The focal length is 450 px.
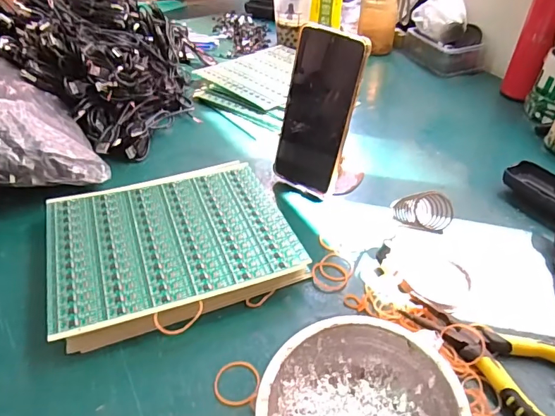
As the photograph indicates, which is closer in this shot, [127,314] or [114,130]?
[127,314]

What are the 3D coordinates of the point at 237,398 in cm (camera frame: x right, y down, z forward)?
(-2.8, 13.4, 31.8)

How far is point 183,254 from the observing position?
15.30 inches

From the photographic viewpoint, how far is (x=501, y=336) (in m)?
0.341

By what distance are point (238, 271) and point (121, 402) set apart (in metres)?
0.125

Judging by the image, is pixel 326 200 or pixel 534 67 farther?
pixel 534 67

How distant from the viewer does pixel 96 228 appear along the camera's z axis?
411 millimetres

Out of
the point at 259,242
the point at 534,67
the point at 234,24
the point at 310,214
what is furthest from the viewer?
the point at 234,24

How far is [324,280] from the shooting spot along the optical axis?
1.319ft

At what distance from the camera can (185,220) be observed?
1.379 ft

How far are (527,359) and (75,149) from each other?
459 mm

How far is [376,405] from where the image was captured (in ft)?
1.015

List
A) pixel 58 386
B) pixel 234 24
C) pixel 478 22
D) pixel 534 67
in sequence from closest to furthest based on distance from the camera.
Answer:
pixel 58 386 < pixel 534 67 < pixel 478 22 < pixel 234 24

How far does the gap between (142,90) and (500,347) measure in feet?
1.622

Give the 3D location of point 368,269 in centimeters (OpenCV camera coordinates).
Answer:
(8.5, 5.8, 41.2)

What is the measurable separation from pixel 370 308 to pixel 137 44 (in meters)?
0.492

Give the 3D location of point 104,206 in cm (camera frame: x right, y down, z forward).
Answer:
(-16.1, -0.1, 43.2)

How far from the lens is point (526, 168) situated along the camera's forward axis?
1.681ft

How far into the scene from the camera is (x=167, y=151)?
1.829ft

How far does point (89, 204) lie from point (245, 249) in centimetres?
15.9

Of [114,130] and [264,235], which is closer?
[264,235]

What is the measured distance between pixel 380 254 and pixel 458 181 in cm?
17.9

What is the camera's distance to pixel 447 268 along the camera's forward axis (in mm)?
407
